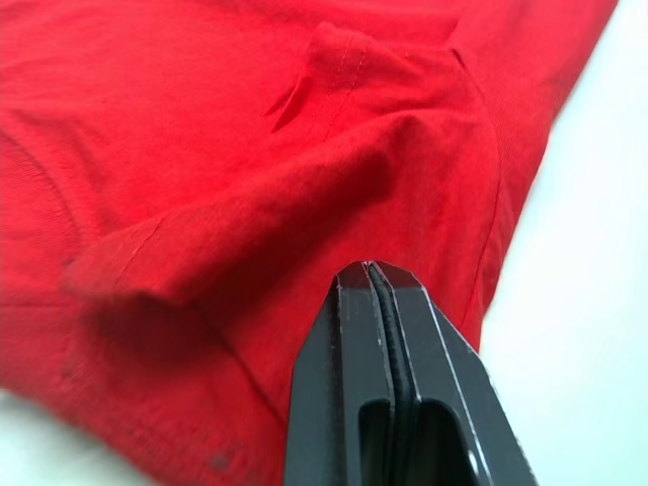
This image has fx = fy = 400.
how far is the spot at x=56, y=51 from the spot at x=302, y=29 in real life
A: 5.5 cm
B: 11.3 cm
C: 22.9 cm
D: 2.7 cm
B

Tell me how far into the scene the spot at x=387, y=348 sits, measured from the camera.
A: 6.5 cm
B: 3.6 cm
A

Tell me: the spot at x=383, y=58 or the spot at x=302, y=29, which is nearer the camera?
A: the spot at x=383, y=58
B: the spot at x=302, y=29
A

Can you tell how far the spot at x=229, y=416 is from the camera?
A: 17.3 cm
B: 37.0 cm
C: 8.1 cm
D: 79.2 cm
C

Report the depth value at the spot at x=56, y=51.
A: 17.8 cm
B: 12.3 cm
A

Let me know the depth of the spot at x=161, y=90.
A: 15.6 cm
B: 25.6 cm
A

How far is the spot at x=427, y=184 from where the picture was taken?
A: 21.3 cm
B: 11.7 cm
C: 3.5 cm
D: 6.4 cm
B

